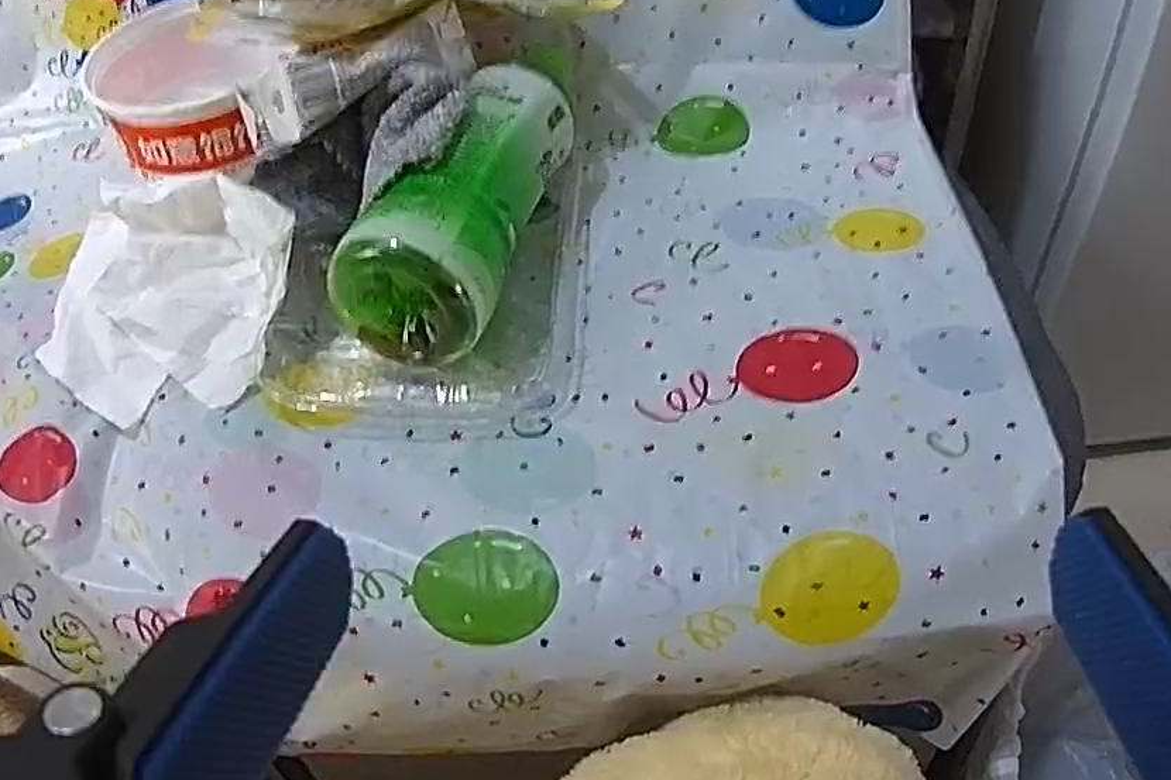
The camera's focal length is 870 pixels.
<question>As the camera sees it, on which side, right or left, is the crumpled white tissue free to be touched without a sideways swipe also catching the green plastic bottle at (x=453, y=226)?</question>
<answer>left</answer>
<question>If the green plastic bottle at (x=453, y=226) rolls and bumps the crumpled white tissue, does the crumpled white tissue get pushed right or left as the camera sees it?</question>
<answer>left</answer>
